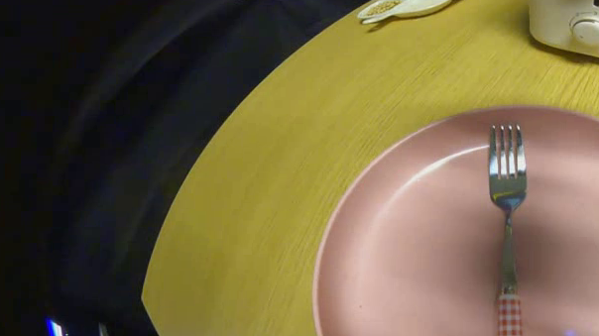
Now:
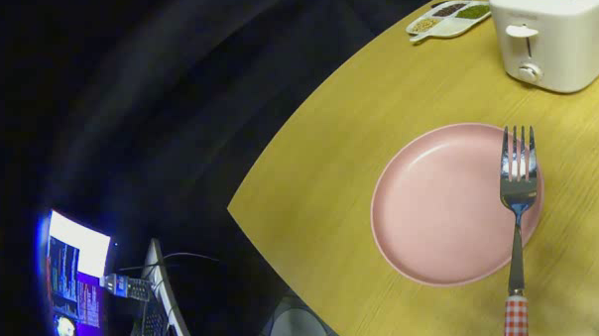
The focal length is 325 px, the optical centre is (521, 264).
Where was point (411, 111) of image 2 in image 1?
[378, 109]
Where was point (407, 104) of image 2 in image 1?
[369, 101]
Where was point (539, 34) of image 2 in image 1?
out of view
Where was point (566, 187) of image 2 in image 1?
out of view
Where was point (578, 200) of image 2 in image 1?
out of view
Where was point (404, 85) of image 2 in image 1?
[362, 77]
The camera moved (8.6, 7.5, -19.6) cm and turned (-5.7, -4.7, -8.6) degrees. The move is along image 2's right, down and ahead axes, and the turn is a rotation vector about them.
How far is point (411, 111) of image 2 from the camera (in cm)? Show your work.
Match in image 1: (378, 109)
Lens distortion: too large to triangulate
Depth by eye: about 40.8 cm
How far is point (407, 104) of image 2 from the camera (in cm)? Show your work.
Match in image 1: (369, 101)
Lens distortion: too large to triangulate
Depth by eye: about 41.3 cm
